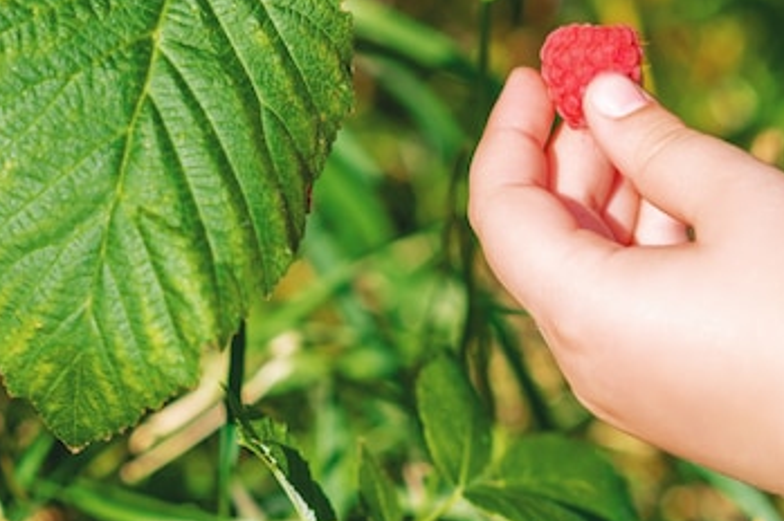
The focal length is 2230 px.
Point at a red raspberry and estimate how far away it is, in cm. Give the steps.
Location: (585, 61)
Edges: (549, 88), (634, 32)
Span in pixels = sqrt((634 - 549)**2 + (88 - 32)**2) = 102 px
Real span ~ 1.8 cm
Distance = focal length * real span / span in pixels = 2230 * 1.8 / 102 = 39.4 cm
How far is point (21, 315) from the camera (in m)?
0.350
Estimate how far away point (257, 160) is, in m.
0.358
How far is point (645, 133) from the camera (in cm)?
38.3
